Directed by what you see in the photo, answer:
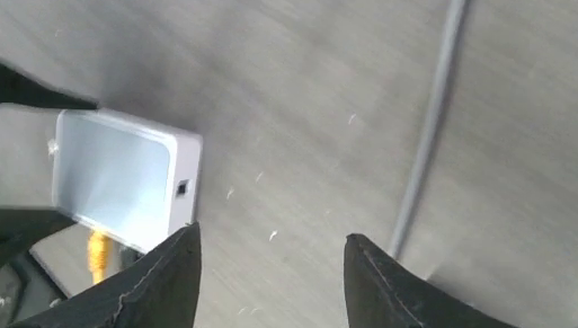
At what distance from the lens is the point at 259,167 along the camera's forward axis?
0.260 metres

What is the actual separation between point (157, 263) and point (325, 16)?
0.514ft

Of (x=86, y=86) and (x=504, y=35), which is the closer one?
(x=504, y=35)

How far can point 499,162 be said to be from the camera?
0.655 feet

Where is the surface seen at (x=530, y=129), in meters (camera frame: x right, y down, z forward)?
(0.094, -0.014, 0.192)

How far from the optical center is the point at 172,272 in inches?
4.32

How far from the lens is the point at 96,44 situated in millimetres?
312

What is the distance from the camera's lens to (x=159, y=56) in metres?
0.285

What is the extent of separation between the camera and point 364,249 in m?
0.122

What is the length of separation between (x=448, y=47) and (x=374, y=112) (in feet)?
0.136

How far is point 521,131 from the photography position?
0.194 meters

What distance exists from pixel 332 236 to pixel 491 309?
3.11 inches

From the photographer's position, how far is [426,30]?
0.679 ft

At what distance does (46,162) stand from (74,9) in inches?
4.56

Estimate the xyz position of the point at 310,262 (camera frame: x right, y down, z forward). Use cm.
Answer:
(1.1, 5.1, 25.3)

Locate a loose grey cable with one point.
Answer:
(441, 104)

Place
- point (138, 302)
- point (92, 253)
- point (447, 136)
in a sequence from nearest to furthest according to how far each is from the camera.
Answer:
point (138, 302) < point (447, 136) < point (92, 253)

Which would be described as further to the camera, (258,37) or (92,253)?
(92,253)
